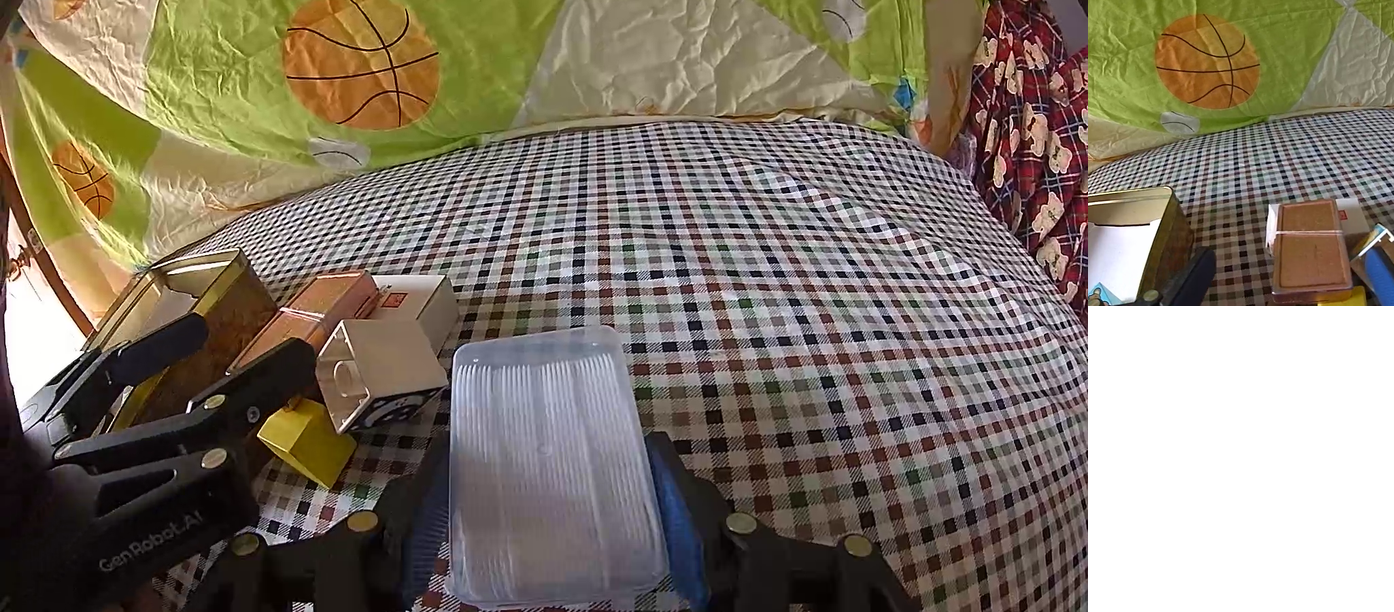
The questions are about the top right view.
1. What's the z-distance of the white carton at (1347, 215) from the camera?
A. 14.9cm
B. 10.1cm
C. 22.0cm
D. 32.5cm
A
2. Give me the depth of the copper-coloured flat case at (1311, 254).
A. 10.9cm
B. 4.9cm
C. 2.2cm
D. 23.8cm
A
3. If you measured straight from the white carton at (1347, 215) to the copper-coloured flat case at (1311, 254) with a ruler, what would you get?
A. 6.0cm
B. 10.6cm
A
